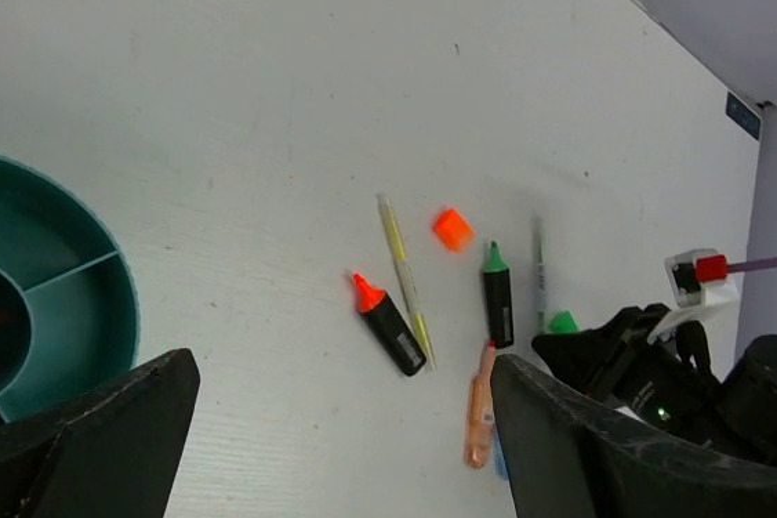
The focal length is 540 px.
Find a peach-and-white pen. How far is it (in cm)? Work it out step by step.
Location: (479, 423)
Edges: (476, 468), (486, 346)
Size in pixels = sqrt((486 - 476)^2 + (468 - 346)^2) = 122 px
Physical size: about 11.2 cm
Depth = focal length * physical size / size in pixels = 540 * 11.2 / 122 = 49.6 cm
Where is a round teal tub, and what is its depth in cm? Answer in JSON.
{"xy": [17, 249], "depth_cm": 28.3}
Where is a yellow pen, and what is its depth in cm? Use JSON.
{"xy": [391, 225], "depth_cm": 43.8}
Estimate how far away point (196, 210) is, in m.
0.360
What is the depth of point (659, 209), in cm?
65.3
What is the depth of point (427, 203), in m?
0.463
